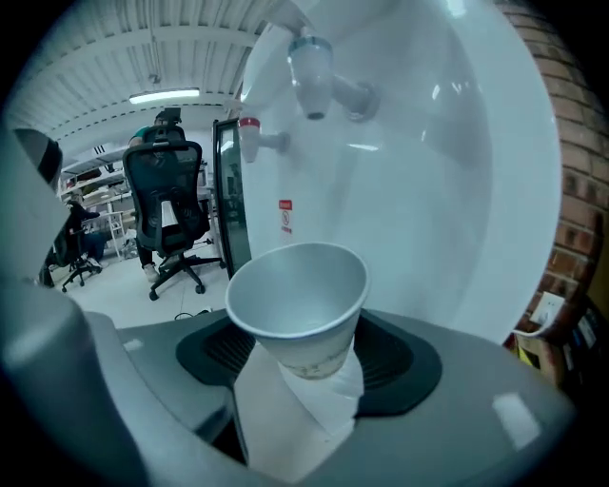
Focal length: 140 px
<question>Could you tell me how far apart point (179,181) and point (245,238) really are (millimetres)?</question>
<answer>Approximately 597mm.</answer>
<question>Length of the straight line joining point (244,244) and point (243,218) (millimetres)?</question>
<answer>Approximately 156mm.</answer>
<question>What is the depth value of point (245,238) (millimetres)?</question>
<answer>Approximately 786mm.</answer>
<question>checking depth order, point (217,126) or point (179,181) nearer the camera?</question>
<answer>Point (217,126).</answer>
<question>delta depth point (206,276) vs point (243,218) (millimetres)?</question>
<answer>Approximately 288mm.</answer>
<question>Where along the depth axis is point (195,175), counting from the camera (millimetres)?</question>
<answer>Approximately 769mm.</answer>
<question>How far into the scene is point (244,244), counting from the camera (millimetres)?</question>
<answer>Approximately 798mm.</answer>
